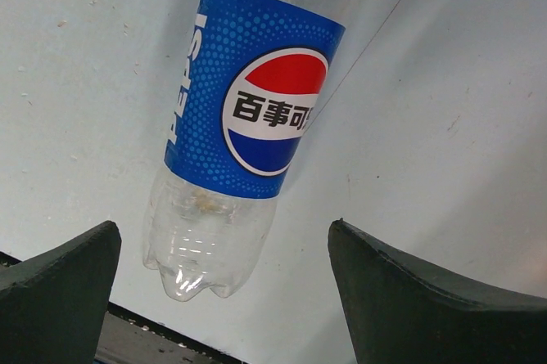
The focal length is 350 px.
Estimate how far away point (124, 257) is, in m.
0.241
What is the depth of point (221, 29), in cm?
12.9
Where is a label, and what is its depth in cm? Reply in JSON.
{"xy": [263, 46], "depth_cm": 12.6}
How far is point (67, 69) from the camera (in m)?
0.183
